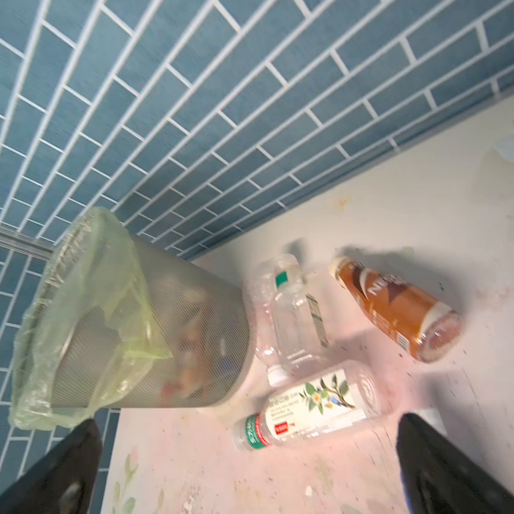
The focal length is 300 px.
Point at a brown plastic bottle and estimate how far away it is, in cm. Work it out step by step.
Pixel: (417, 320)
Edge pixels: (375, 324), (409, 284)
Size in pixels = sqrt((409 - 375)**2 + (324 - 284)**2) = 52 px
Real size ~ 5.4 cm
Distance from the camera = focal length * real size / size in pixels = 300 * 5.4 / 52 = 31.2 cm
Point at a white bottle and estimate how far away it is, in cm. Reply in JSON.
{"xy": [337, 400], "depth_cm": 31.8}
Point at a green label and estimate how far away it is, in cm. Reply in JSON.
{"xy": [254, 435], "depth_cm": 39.3}
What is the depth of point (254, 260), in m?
0.59
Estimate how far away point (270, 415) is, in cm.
37.0
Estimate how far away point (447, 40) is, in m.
0.33
